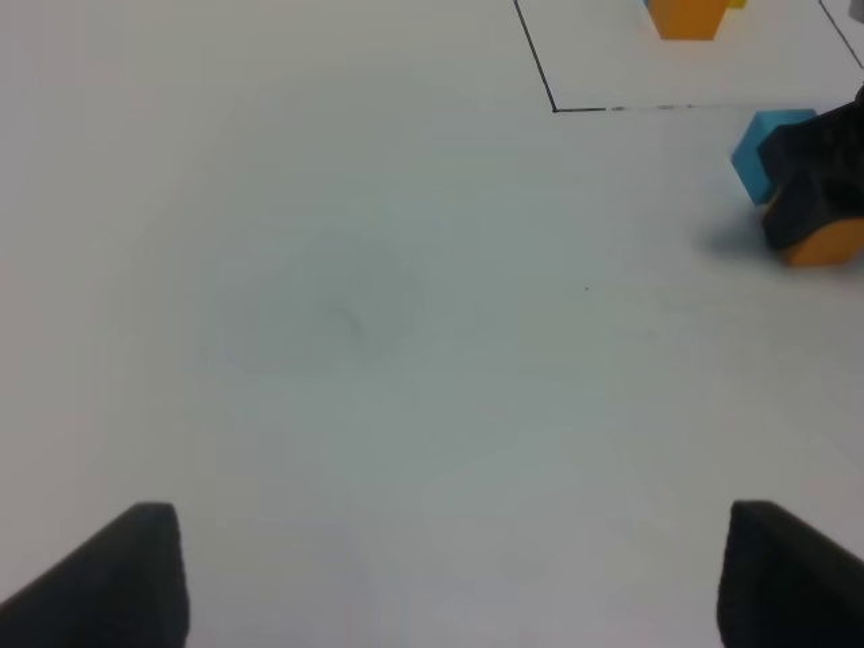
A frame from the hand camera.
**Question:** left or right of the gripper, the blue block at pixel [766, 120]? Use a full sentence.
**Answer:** The blue block at pixel [766, 120] is positioned to the gripper's right.

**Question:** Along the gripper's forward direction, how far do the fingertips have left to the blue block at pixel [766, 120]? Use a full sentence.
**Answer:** Counting only the direction the gripper points, the blue block at pixel [766, 120] is ahead of the jaw tips by 0.386 m.

